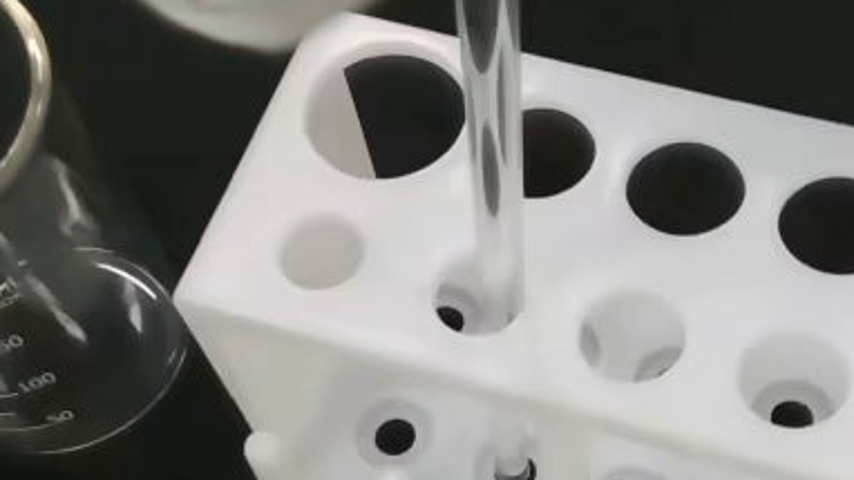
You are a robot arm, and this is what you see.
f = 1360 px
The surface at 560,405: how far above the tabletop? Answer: Approx. 87 mm
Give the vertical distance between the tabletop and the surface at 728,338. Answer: Approx. 87 mm
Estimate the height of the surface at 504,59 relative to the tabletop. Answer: Approx. 139 mm
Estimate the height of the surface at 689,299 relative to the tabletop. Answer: Approx. 87 mm
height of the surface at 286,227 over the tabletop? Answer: Approx. 86 mm
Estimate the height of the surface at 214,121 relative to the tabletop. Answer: Approx. 0 mm
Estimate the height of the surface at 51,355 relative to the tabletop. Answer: Approx. 42 mm
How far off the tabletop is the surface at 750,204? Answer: Approx. 87 mm
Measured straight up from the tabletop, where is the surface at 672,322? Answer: Approx. 83 mm
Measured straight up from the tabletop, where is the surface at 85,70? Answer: Approx. 0 mm
